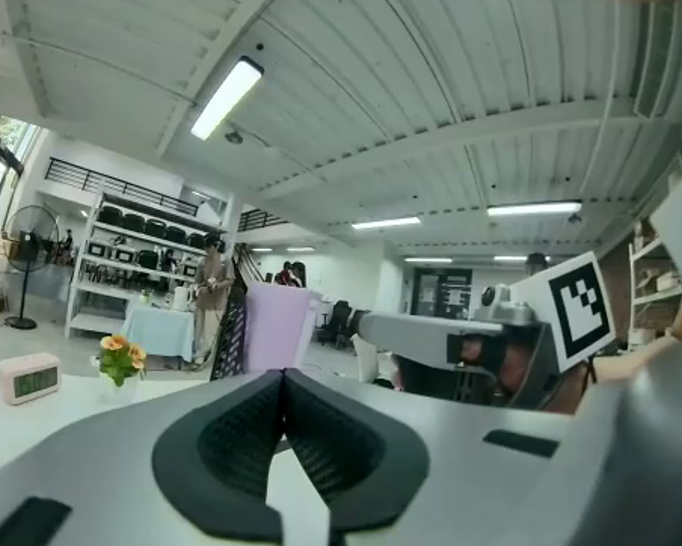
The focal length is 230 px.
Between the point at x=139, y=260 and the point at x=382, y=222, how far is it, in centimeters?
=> 366.5 centimeters
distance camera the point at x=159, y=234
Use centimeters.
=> 230.4 centimeters
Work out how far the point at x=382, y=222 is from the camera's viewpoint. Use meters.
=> 3.777 meters
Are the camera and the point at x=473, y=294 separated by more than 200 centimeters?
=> yes
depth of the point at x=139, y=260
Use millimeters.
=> 2149 millimeters
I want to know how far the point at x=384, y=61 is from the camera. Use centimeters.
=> 139.7 centimeters
